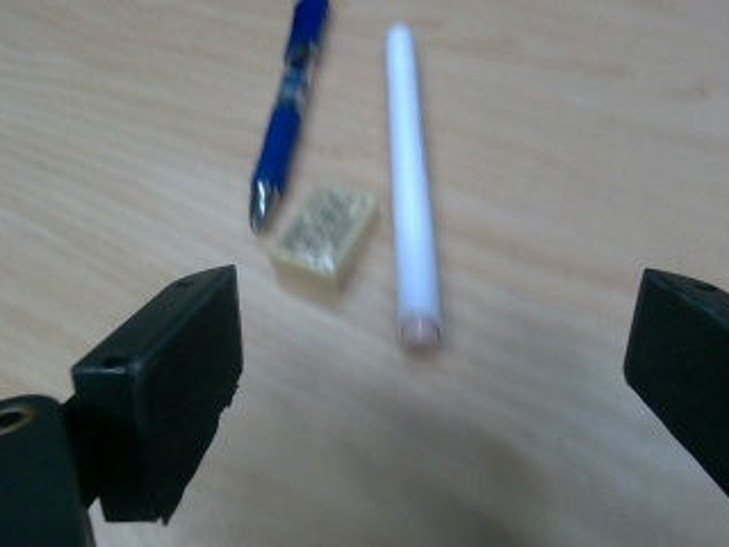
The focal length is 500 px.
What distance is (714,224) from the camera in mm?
162

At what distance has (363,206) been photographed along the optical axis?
0.160 m

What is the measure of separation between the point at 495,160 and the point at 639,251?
0.194 ft

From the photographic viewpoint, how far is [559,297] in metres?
0.150

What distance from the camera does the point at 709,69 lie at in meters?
0.206

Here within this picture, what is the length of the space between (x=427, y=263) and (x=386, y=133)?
70mm

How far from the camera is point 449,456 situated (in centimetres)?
12.7

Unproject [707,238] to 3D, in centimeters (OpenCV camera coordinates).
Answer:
(11.4, -1.2, 15.9)

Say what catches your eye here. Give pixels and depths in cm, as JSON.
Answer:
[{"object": "white stick-like pen", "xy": [413, 181], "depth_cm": 16.6}, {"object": "small pale eraser", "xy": [324, 231], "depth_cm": 15.5}, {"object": "blue pen", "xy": [290, 108], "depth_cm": 18.8}]

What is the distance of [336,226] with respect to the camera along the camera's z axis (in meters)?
0.156

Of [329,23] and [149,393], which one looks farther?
[329,23]

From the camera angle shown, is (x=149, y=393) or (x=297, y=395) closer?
(x=149, y=393)

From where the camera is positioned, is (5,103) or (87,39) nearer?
(5,103)

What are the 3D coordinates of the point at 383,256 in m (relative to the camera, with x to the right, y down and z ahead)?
(0.006, -0.006, 0.161)

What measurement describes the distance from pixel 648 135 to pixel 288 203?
140mm

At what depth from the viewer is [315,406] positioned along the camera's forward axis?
0.136 metres

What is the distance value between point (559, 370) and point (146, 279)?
13.0cm

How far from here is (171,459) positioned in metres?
0.071
